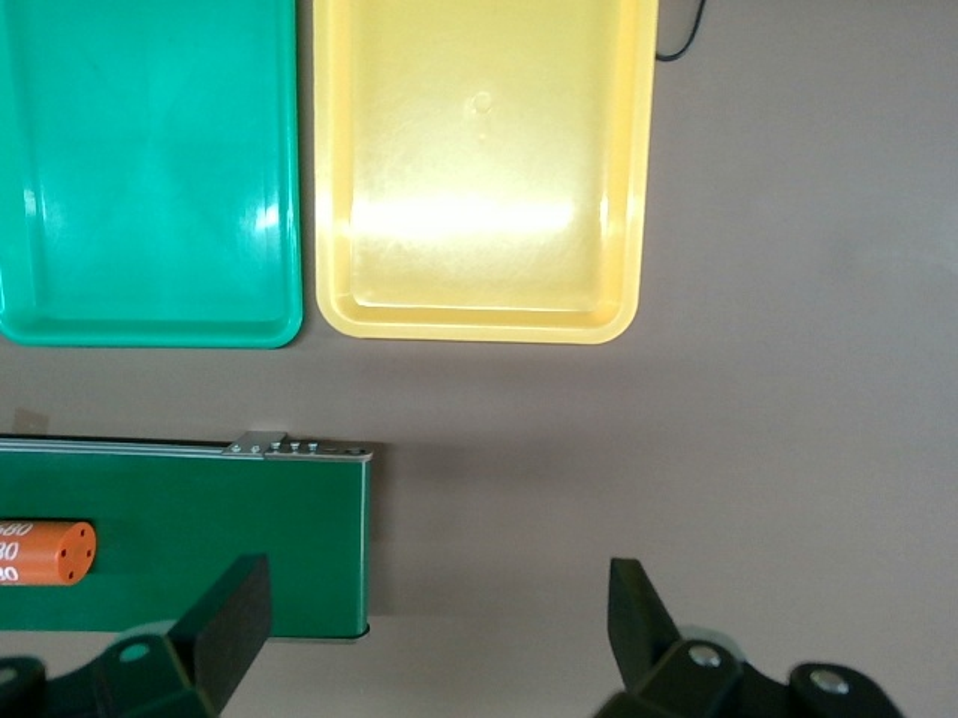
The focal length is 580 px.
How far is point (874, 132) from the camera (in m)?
0.494
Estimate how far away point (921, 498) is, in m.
0.543
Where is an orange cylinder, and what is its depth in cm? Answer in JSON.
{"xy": [41, 552], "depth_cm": 41.8}
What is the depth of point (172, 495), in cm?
45.0
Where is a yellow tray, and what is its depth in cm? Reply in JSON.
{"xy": [484, 123], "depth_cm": 48.2}
